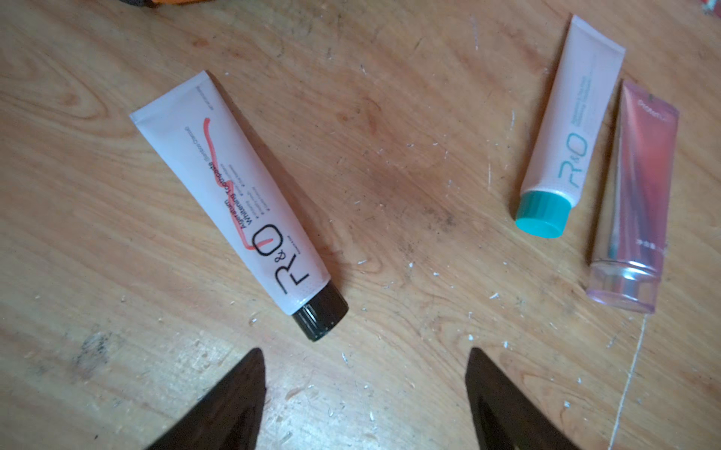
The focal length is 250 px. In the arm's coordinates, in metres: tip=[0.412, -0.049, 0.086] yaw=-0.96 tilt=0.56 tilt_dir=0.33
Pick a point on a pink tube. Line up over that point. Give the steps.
Pink tube: pixel (635, 195)
Spot straight below the gripper: (344, 310)
Offset right in the picture ≈ 0.207 m
Offset up in the picture ≈ 0.072 m
Picture right, in the arm's axes = (cos(yaw), sin(yaw)) = (cos(-0.96), sin(-0.96)) = (0.574, -0.819)
Picture up, in the arm's axes = (-sin(yaw), cos(yaw)) = (0.819, 0.574)
Move = offset right × picture right + offset up × picture up = 0.207 × (0.574, -0.819) + 0.072 × (0.819, 0.574) = (0.178, -0.128) m
Target = tip + move = (0.412, -0.049) + (0.178, -0.128) = (0.590, -0.177) m
Length of the move = √(0.178² + (-0.128)²) = 0.219 m
Already lined up (within 0.02 m)? 0.219 ≥ 0.02, so no
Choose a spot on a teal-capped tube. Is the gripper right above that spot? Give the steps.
Teal-capped tube: pixel (566, 129)
Spot straight below the gripper: (344, 310)
Offset right in the picture ≈ 0.146 m
Offset up in the picture ≈ 0.113 m
Picture right, in the arm's axes = (cos(yaw), sin(yaw)) = (cos(-0.96), sin(-0.96)) = (0.574, -0.819)
Picture up, in the arm's axes = (-sin(yaw), cos(yaw)) = (0.819, 0.574)
Move = offset right × picture right + offset up × picture up = 0.146 × (0.574, -0.819) + 0.113 × (0.819, 0.574) = (0.176, -0.055) m
Target = tip + move = (0.412, -0.049) + (0.176, -0.055) = (0.588, -0.104) m
Length of the move = √(0.176² + (-0.055)²) = 0.184 m
Lined up (within 0.02 m)? 0.184 ≥ 0.02, so no
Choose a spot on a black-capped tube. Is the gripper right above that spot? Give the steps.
Black-capped tube: pixel (242, 195)
Spot straight below the gripper: (344, 310)
Offset right in the picture ≈ -0.058 m
Offset up in the picture ≈ 0.066 m
Picture right, in the arm's axes = (cos(yaw), sin(yaw)) = (cos(-0.96), sin(-0.96)) = (0.574, -0.819)
Picture up, in the arm's axes = (-sin(yaw), cos(yaw)) = (0.819, 0.574)
Move = offset right × picture right + offset up × picture up = -0.058 × (0.574, -0.819) + 0.066 × (0.819, 0.574) = (0.021, 0.085) m
Target = tip + move = (0.412, -0.049) + (0.021, 0.085) = (0.433, 0.036) m
Length of the move = √(0.021² + 0.085²) = 0.088 m
Lined up (within 0.02 m)? 0.088 ≥ 0.02, so no
